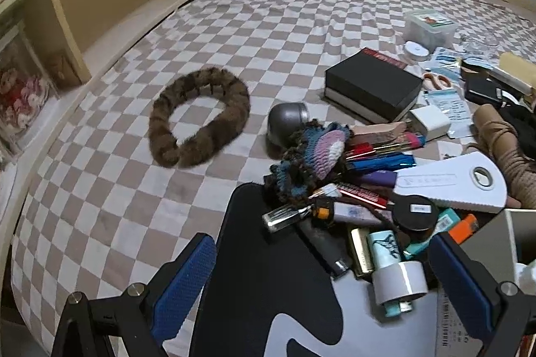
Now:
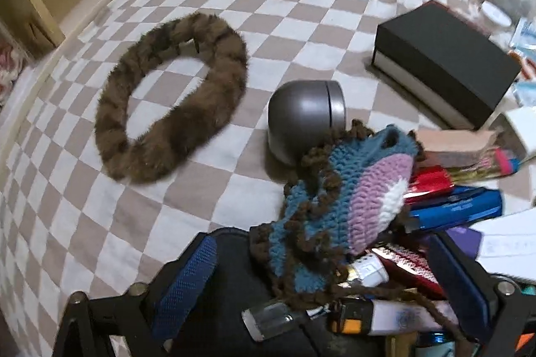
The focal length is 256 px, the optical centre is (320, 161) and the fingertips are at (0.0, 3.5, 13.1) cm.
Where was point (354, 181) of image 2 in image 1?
[315, 142]
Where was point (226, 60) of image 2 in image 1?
[239, 95]
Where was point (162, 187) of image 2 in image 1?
[204, 166]
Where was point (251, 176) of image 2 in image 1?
[259, 157]
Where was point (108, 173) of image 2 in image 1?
[159, 164]
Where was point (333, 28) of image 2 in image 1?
[299, 76]
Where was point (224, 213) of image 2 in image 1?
[245, 175]
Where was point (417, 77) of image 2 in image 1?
[352, 99]
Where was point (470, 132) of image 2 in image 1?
[385, 124]
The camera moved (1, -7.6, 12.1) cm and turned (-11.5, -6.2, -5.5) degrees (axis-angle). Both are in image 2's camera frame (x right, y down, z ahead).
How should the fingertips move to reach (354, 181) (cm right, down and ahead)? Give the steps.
Match in image 1: (315, 142)
Lens distortion: small
Without the rotation = (315, 142) rotated by (11.5, 6.2, 5.5) degrees = (348, 90)
Parallax in y = 90 − 181 = -91 px
Pixels from centre = 90 − 161 = -71 px
Depth = (focal length × move down − pixels from centre × move ahead) ÷ parallax = (256 × (-7.6) − (-71) × 12.1) ÷ (-91) = (-1945.6 − (-859.1)) ÷ (-91) = -1086.5 ÷ (-91) = 11.9 cm
Right of the camera = (x − centre x) × depth ÷ focal length = (354 − 320) × 11.9 ÷ 256 = 1.6 cm
Down from the camera = (y − centre y) × depth ÷ focal length = (181 − 161) × 11.9 ÷ 256 = 0.9 cm
Offset = (right, down, depth) − fingertips = (1.6, 0.9, 11.9) − (0.0, 3.5, 13.1) = (1.6, -2.6, -1.2) cm
Between the fingers? no
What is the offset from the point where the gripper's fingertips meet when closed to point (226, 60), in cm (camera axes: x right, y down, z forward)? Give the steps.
Match in image 1: (239, 95)
Lens distortion: significant, but it mostly cancels in the depth
Without the rotation = (239, 95) rotated by (11.5, 6.2, 5.5) degrees = (273, 32)
Parallax in x = 273 − 226 = 47 px
Pixels from centre = 273 − 320 = -47 px
Depth = (focal length × move right − pixels from centre × move ahead) ÷ parallax = (256 × 1 − (-47) × 12.1) ÷ 47 = (256 − (-568.7)) ÷ 47 = 824.7 ÷ 47 = 17.5 cm
Right of the camera ≈ -7.2 cm
Down from the camera ≈ -7.8 cm
Offset = (right, down, depth) − fingertips = (-7.2, -7.8, 17.5) − (0.0, 3.5, 13.1) = (-7.2, -11.3, 4.4) cm
Between the fingers? no
